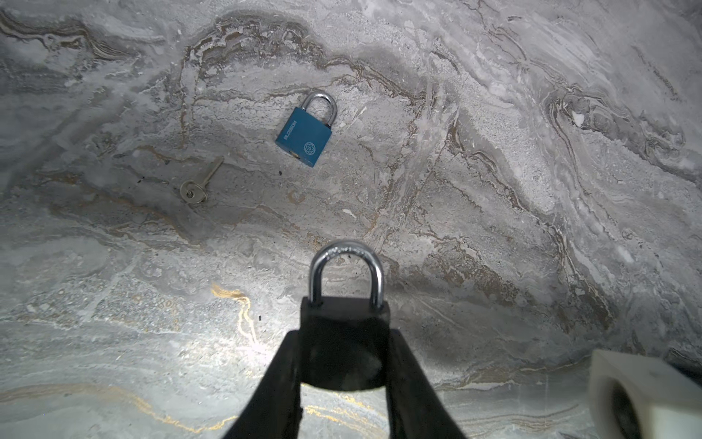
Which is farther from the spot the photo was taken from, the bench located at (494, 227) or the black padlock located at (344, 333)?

the bench

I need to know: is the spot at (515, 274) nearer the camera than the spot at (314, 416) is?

no

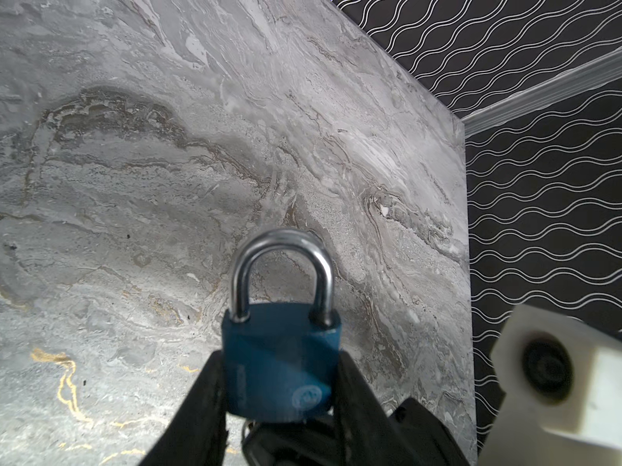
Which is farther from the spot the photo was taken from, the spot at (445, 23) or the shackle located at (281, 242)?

the spot at (445, 23)

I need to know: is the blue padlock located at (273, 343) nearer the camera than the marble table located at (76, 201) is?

yes

